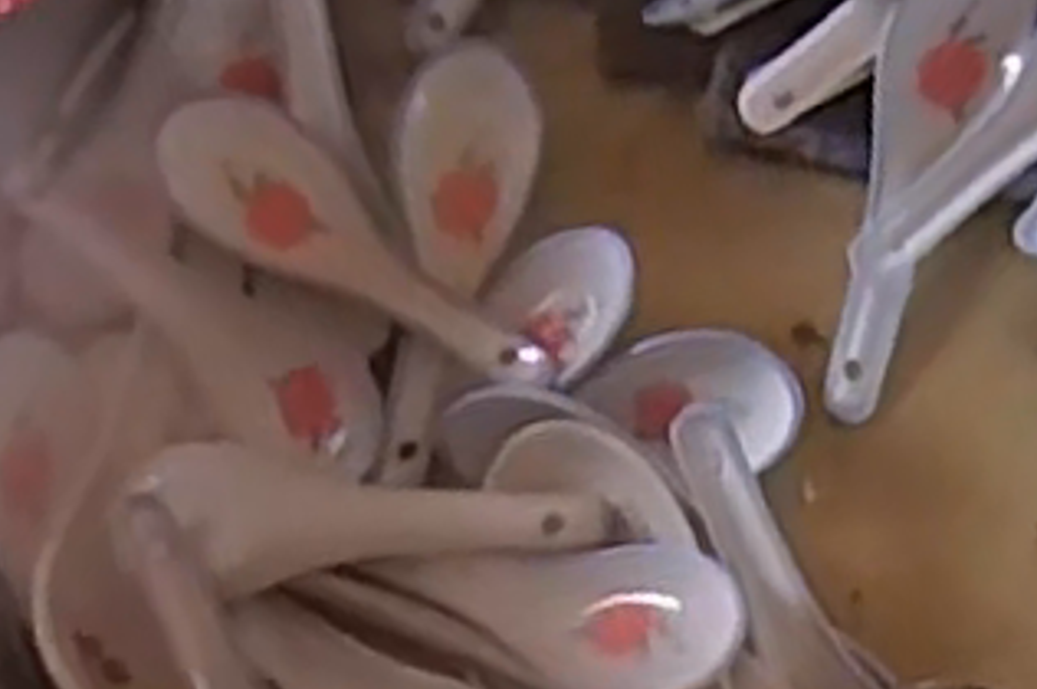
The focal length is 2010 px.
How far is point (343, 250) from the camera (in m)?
0.508
